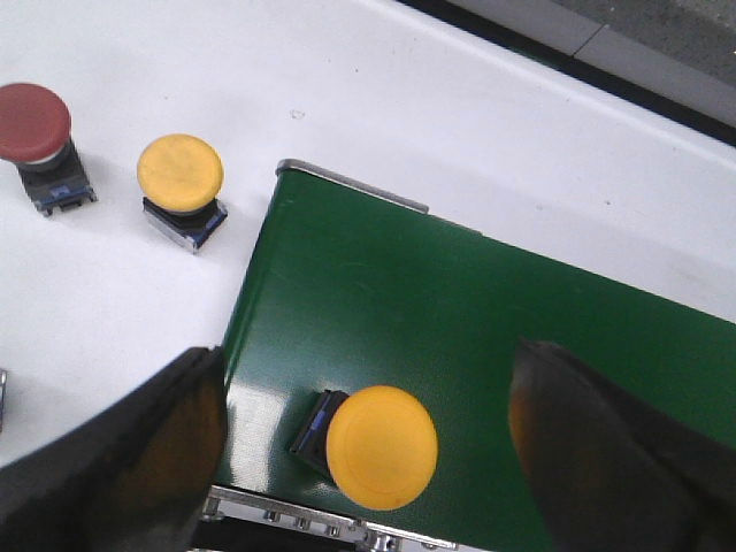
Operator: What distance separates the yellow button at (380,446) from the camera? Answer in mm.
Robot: Approx. 179 mm.
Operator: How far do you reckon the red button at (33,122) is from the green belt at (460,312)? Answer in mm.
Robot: Approx. 218 mm.
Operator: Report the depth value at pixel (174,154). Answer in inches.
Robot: Approx. 10 in.
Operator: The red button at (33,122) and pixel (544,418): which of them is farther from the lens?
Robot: The red button at (33,122).
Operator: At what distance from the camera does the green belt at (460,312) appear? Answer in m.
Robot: Approx. 0.29 m.
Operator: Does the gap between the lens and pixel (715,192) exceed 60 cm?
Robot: No.
